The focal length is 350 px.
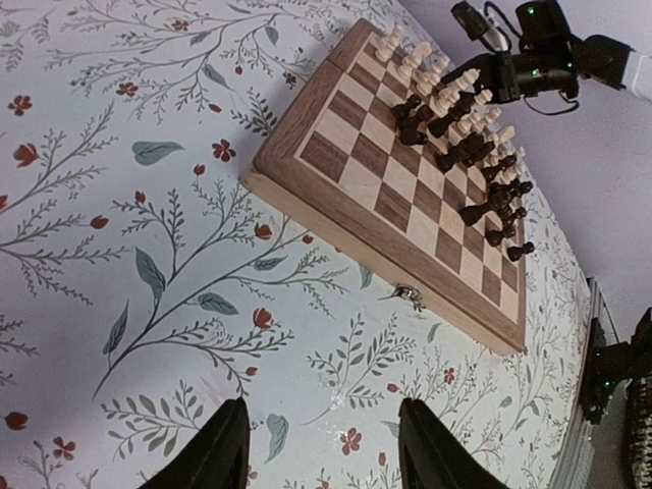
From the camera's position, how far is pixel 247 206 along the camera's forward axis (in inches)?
8.28

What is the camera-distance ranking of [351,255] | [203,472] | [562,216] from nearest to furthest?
[203,472]
[351,255]
[562,216]

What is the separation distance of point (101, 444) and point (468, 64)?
50.6cm

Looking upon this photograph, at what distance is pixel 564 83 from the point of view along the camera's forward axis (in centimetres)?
35.3

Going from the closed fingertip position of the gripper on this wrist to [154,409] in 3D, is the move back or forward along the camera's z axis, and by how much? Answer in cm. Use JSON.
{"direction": "forward", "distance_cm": 4.7}

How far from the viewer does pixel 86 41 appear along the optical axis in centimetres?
18.4

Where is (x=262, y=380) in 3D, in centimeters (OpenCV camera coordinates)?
(-3.3, 7.6, 17.6)

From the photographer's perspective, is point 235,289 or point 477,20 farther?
point 477,20

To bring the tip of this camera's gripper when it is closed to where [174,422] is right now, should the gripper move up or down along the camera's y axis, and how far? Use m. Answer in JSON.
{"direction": "down", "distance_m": 0.037}

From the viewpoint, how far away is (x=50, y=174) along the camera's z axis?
0.489 feet

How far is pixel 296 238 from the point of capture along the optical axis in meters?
0.221

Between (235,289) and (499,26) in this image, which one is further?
(499,26)

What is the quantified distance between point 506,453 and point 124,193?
37.4 centimetres

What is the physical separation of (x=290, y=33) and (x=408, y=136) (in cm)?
16.0

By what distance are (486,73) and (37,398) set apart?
1.666 feet

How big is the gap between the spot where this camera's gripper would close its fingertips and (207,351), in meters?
0.094

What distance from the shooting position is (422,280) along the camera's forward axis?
0.763ft

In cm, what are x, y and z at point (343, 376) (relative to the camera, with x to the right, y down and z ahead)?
(1.3, 8.4, 20.2)

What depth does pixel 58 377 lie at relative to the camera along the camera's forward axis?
0.398 ft

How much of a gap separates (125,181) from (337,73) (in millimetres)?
192

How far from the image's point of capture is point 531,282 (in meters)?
0.381

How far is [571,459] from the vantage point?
12.44 inches

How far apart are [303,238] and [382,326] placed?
8.1cm

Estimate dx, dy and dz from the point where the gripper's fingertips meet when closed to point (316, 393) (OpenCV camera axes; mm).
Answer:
(-4, 38, 95)

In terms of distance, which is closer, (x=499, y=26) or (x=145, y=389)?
(x=145, y=389)

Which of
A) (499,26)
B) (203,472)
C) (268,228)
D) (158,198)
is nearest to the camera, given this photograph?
(203,472)

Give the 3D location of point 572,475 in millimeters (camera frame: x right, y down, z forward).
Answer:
(333, 315, 307)
